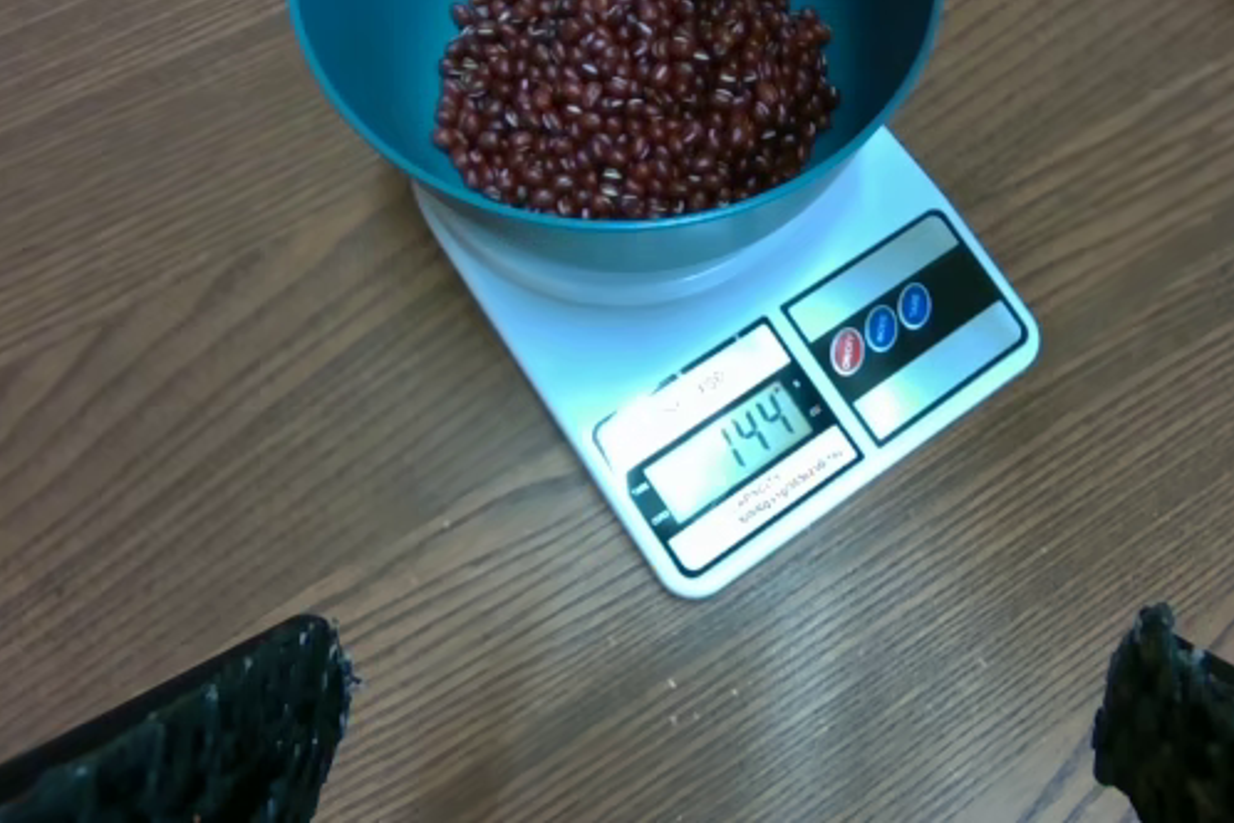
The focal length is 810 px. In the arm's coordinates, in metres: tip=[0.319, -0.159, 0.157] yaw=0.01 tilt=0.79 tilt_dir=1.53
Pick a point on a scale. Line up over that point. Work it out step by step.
Scale: at (761, 427)
Where the gripper would land: (707, 660)
Gap right in the image ~ 0.016 m
Gap up in the image ~ 0.070 m
Image right, in the arm's axes = (cos(yaw), sin(yaw)) = (cos(0.01), sin(0.01)) = (1.000, 0.010)
Image up, in the arm's axes = (-sin(yaw), cos(yaw)) = (-0.010, 1.000)
Move = gap right * image right + gap up * image up = 0.016 * (1.000, 0.010) + 0.070 * (-0.010, 1.000) = (0.015, 0.070) m
New position = tip + move = (0.319, -0.159) + (0.015, 0.070) = (0.334, -0.089) m
Distance to move = sqrt(0.015**2 + 0.070**2) = 0.072 m
Lined up already (within 0.02 m)? 0.072 >= 0.02, so no
